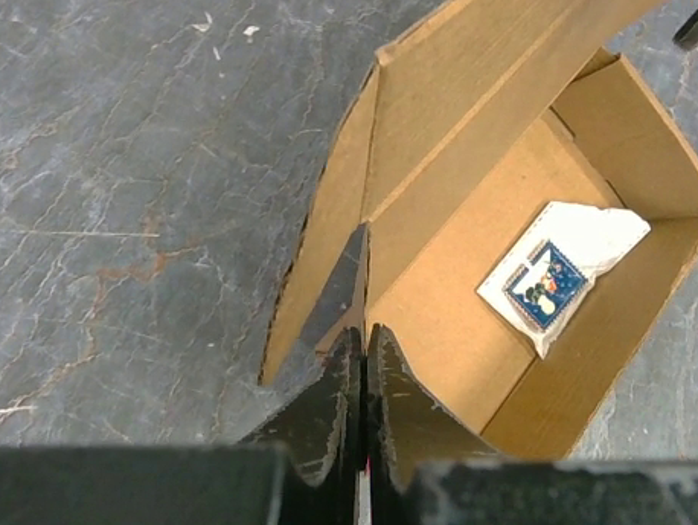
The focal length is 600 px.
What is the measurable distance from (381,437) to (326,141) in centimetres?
24.2

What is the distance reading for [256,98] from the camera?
0.310 m

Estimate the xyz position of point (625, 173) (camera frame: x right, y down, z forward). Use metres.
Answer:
(0.138, -0.045, 0.293)

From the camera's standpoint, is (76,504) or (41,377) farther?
(41,377)

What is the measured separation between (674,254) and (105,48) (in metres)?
0.296

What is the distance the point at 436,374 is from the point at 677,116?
225mm

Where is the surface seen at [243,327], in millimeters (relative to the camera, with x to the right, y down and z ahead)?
(-48, 30, 276)

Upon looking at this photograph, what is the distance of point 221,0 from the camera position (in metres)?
0.323

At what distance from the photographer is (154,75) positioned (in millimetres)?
305

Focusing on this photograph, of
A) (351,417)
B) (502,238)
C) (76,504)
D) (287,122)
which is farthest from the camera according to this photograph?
(287,122)

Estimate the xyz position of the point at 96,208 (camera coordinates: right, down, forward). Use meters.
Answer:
(-0.117, -0.025, 0.281)

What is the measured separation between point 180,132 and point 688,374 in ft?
0.941

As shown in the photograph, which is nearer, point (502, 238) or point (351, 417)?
point (351, 417)

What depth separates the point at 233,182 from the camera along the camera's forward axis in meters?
0.295

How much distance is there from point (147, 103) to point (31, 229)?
0.267 ft

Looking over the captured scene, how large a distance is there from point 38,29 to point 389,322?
0.744 feet

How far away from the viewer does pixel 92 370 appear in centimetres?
26.1

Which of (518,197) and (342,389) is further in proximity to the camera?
(518,197)

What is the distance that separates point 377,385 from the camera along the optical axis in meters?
0.107

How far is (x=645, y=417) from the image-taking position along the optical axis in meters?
0.292

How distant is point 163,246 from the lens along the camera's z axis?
0.281 meters

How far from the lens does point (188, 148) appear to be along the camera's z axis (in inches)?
11.65

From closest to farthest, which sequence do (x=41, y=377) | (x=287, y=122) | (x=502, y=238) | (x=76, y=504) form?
1. (x=76, y=504)
2. (x=41, y=377)
3. (x=502, y=238)
4. (x=287, y=122)
